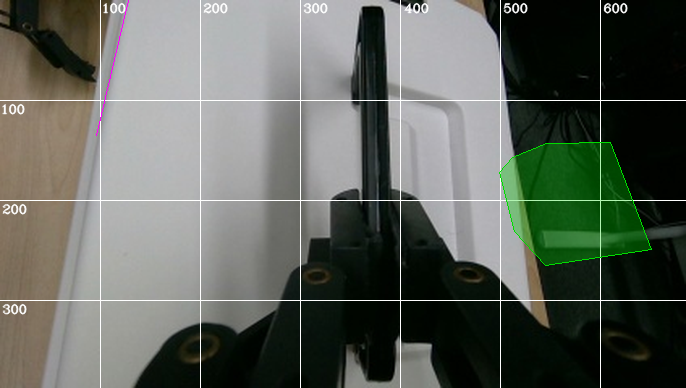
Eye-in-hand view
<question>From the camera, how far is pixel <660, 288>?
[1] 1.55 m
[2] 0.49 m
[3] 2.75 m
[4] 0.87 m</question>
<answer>1</answer>
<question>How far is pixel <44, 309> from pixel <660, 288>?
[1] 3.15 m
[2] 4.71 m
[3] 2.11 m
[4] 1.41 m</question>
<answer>3</answer>
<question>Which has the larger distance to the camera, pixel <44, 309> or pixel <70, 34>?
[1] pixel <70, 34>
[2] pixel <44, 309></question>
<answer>1</answer>
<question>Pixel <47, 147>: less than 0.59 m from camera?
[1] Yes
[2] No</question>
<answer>1</answer>
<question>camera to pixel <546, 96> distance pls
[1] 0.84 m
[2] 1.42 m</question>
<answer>2</answer>
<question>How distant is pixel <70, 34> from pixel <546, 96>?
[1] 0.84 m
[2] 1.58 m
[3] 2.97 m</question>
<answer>2</answer>
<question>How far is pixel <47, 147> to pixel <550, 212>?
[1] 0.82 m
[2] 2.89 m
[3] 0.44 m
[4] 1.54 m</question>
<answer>4</answer>
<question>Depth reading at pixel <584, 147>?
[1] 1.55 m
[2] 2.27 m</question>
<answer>1</answer>
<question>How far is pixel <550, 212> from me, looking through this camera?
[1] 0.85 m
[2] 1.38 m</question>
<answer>2</answer>
